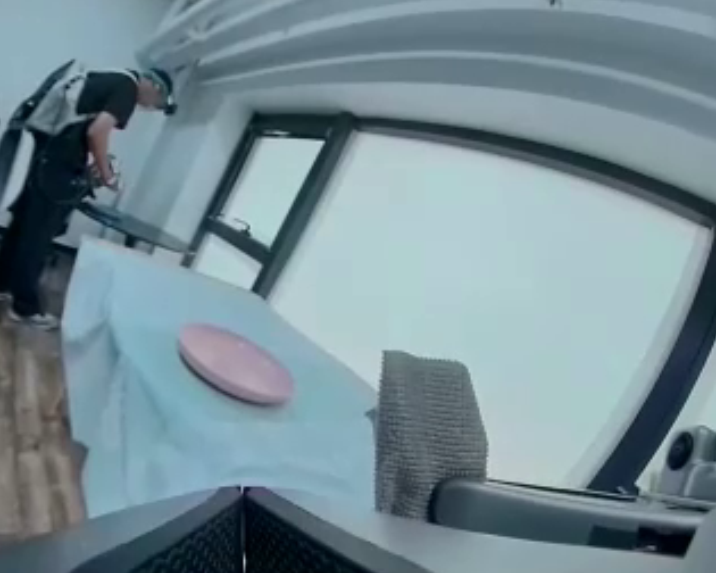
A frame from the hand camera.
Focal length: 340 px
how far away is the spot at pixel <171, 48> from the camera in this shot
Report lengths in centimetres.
Around 216.9 centimetres.

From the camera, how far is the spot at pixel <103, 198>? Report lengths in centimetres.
Around 231.7 centimetres.

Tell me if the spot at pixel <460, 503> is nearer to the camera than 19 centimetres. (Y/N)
Y.

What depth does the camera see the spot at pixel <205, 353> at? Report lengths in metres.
Around 0.574 metres.

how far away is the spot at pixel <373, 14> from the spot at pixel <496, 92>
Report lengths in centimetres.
Around 62.4 centimetres.

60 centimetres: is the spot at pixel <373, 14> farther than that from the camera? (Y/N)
Y.

